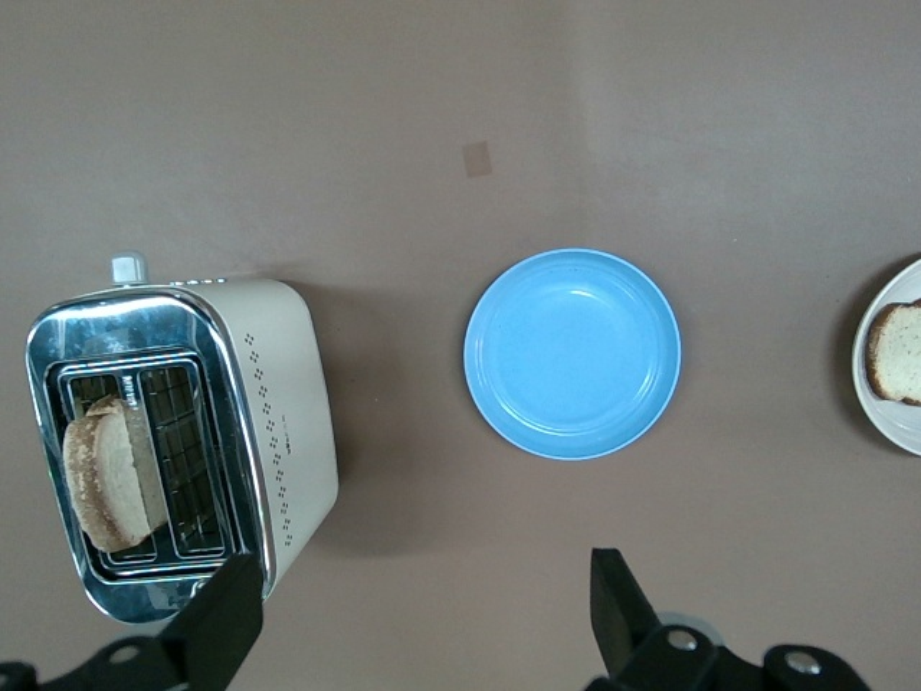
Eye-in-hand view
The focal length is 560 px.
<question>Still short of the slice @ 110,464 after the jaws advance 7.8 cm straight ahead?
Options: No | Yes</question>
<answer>Yes</answer>
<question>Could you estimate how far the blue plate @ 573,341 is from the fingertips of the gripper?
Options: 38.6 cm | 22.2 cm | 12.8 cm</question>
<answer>38.6 cm</answer>
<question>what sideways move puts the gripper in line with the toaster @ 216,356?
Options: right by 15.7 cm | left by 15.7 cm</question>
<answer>left by 15.7 cm</answer>
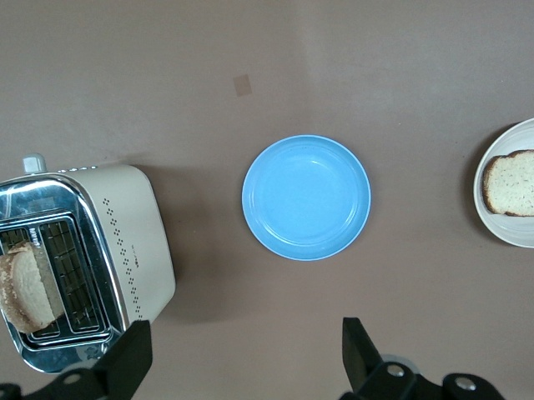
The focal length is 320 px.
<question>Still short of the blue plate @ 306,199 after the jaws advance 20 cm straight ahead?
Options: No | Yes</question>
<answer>Yes</answer>
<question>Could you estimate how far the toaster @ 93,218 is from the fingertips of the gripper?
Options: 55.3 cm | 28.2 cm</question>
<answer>28.2 cm</answer>
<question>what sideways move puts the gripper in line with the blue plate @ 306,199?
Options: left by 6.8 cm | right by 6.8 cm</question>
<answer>right by 6.8 cm</answer>
